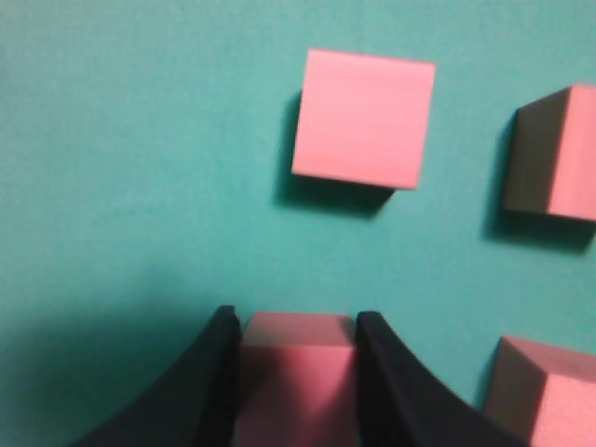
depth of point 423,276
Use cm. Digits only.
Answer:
13.9
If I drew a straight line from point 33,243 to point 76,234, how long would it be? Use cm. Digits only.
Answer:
1.4
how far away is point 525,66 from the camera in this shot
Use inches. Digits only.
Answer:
5.2
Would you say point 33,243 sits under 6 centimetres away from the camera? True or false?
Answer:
False
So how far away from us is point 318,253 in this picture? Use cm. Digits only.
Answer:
14.0
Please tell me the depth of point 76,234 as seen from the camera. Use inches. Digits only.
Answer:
5.6
